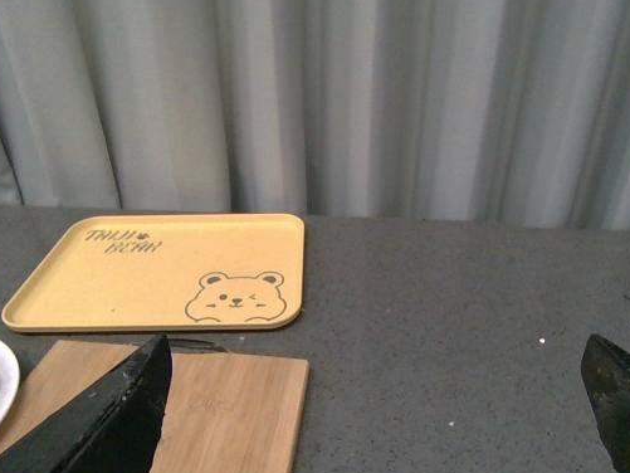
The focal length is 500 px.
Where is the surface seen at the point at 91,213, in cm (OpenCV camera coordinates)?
(-33.1, -3.5, 74.4)

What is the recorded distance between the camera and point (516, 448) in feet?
1.266

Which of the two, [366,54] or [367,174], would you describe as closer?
[366,54]

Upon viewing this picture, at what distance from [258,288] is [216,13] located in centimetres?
34.2

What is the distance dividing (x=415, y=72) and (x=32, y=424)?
0.568 metres

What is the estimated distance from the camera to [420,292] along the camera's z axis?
561 mm

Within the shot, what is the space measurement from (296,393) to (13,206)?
60.0 cm

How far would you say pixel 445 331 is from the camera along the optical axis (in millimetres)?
503

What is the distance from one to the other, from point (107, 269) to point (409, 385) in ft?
1.277

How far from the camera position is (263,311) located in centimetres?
53.4

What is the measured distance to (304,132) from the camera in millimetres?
707

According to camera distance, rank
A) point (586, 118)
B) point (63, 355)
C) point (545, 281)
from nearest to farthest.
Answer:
point (63, 355), point (545, 281), point (586, 118)

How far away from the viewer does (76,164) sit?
70.2cm

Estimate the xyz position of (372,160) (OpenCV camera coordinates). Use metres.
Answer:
(0.078, -0.102, 0.672)

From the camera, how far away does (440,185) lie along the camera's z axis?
0.700 metres

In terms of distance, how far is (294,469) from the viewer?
0.376 metres

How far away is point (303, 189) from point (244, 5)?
0.254 meters

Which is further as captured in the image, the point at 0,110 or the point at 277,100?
the point at 0,110

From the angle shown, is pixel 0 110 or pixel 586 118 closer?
pixel 586 118

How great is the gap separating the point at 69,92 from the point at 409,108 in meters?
0.443

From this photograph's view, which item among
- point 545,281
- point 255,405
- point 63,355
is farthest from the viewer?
point 545,281

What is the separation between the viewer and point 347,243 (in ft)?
2.172

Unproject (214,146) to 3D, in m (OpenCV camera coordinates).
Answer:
(-0.137, -0.123, 0.687)
